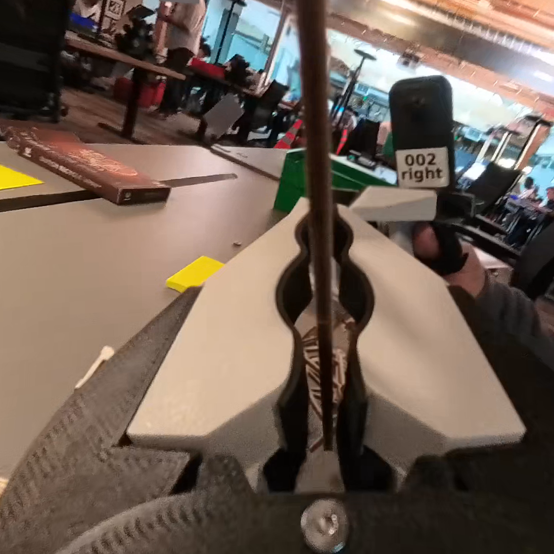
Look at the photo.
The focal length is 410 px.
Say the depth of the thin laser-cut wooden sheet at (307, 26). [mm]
57

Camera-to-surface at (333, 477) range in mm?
244

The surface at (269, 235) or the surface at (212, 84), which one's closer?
surface at (269, 235)

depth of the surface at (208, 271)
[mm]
419

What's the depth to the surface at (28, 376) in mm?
249

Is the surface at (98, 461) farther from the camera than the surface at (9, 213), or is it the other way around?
surface at (9, 213)

